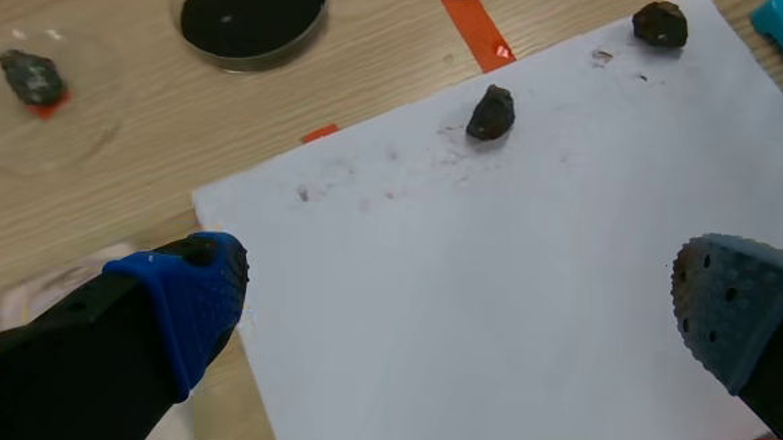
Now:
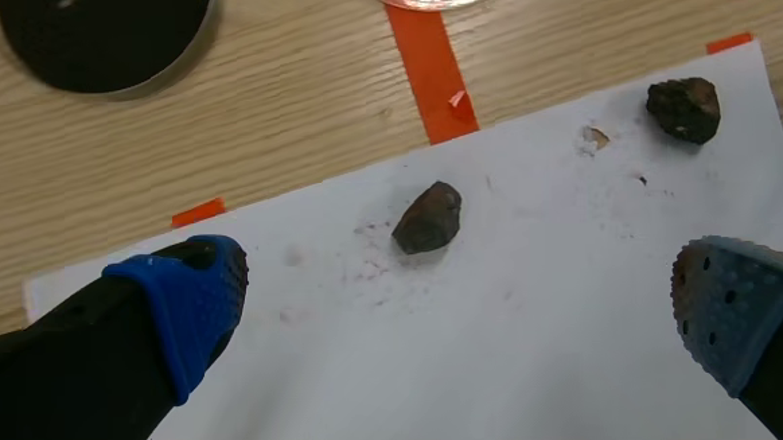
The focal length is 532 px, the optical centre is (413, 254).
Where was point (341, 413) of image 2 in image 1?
[442, 262]
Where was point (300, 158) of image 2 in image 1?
[392, 91]
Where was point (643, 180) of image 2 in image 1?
[644, 78]
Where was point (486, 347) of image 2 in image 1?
[550, 202]
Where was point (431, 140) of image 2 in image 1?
[483, 71]
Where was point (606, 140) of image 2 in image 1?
[610, 57]
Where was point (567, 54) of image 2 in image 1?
[570, 10]
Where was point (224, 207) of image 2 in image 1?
[338, 128]
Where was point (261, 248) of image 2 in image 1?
[366, 152]
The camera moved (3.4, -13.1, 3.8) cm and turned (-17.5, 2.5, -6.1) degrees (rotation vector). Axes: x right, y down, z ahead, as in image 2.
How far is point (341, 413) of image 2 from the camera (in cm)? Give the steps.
In image 1: (442, 262)
Lens distortion: small
Without the rotation = (442, 262) rotated by (17.5, -2.5, 6.1) degrees = (427, 97)
Disparity in y = 97 - 413 = -316 px
Pixels from centre = 97 - 254 = -157 px
Depth = (focal length · move down - pixels from centre · move ahead) / disparity = (532 · (-13.1) - (-157) · 3.8) / (-316) = (-6969.2 - (-596.6)) / (-316) = -6372.6 / (-316) = 20.2 cm
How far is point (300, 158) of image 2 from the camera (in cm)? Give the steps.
In image 1: (392, 91)
Lens distortion: small
Without the rotation = (392, 91) rotated by (17.5, -2.5, 6.1) degrees = (393, -115)
Disparity in y = -115 - 158 = -273 px
Pixels from centre = -115 - 254 = -369 px
Depth = (focal length · move down - pixels from centre · move ahead) / disparity = (532 · (-13.1) - (-369) · 3.8) / (-273) = (-6969.2 - (-1402.2)) / (-273) = -5567 / (-273) = 20.4 cm
